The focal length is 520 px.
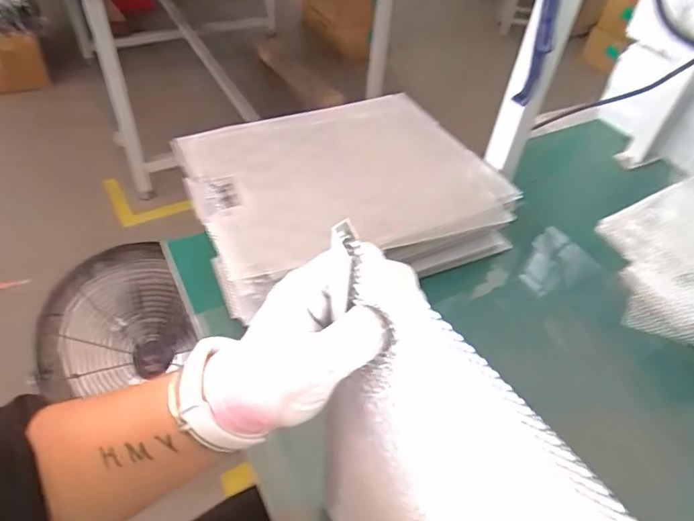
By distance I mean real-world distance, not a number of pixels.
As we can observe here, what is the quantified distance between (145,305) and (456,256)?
0.71 m

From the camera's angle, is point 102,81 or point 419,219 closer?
point 419,219

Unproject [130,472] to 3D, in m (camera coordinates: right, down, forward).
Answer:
(-0.134, 0.131, 0.318)

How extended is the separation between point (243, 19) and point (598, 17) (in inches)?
66.49

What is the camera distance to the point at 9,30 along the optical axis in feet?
4.73

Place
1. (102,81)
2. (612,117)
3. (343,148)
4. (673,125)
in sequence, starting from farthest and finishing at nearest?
(102,81)
(612,117)
(673,125)
(343,148)

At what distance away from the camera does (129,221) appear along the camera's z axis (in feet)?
5.82

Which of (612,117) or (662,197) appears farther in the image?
(612,117)

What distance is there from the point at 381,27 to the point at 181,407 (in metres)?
1.67

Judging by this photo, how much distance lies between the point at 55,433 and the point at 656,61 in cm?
94.4

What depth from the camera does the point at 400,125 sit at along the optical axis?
707mm

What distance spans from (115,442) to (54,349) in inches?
32.46

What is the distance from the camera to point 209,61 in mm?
2314

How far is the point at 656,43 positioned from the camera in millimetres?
807

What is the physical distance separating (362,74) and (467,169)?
5.786ft

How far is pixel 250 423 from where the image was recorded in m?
0.28

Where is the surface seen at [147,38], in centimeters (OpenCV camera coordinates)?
(-91.0, -101.4, 235.9)

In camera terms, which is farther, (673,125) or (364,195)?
(673,125)

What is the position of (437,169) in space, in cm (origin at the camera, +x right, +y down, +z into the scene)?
(11.5, -11.5, 65.0)

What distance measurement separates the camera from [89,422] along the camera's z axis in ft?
1.11

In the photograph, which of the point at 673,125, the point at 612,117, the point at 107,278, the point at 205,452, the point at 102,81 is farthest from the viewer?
the point at 102,81

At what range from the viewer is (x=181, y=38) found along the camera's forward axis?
234.3 centimetres

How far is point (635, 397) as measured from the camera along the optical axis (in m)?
0.69
